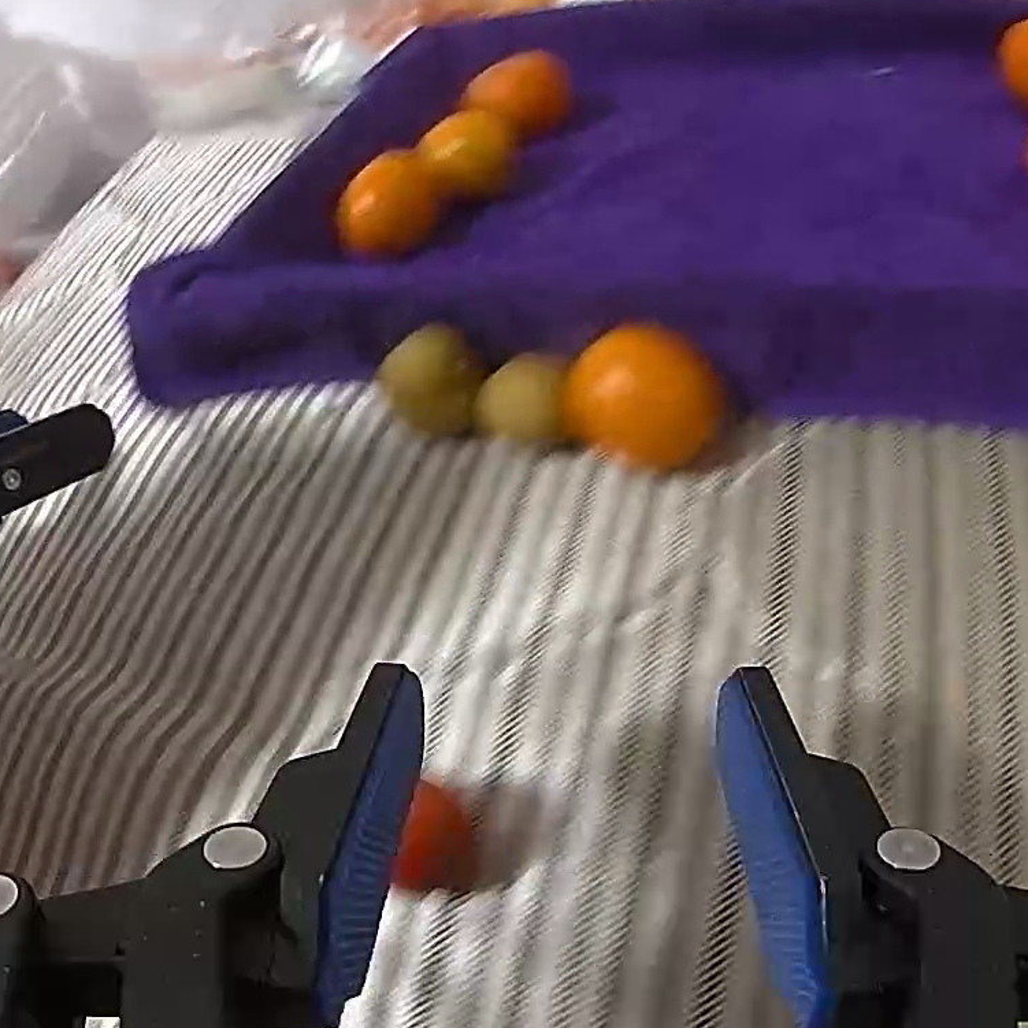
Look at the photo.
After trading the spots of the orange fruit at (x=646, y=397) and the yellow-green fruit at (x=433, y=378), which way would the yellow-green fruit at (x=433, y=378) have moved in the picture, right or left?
right
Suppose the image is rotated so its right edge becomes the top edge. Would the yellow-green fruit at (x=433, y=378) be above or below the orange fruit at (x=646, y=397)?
below
